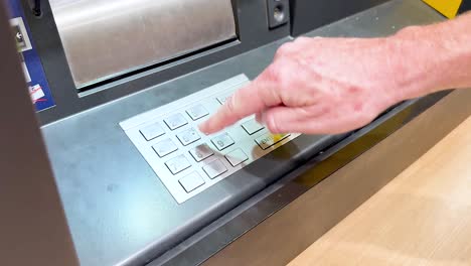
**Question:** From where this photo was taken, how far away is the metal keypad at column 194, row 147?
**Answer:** It's 61.2 cm away.

